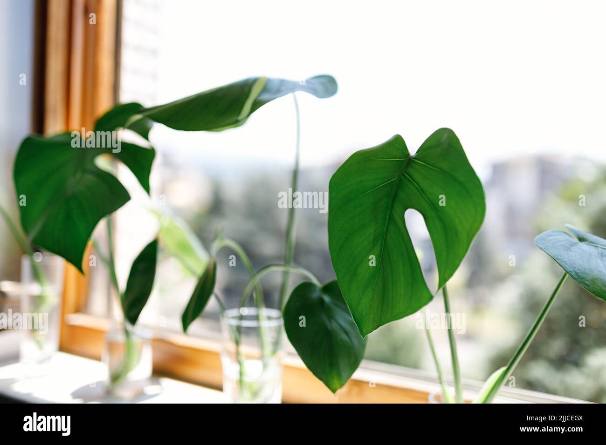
Planning a pinch grasp on the glass vase located at (40,307): how wide is it?
(A) 9 centimetres (B) 4 centimetres (C) 6 centimetres
=> C
Planning a pinch grasp on the large green leaf located at (387,230): how wide is it?
(A) 27 centimetres (B) 39 centimetres (C) 13 centimetres (D) 19 centimetres
=> C
Determine the length of the large green leaf located at (387,230).
(A) 9 centimetres (B) 19 centimetres
=> B
For this image, determine the depth of the green stem located at (291,211).
(A) 154 centimetres (B) 70 centimetres (C) 337 centimetres
=> B
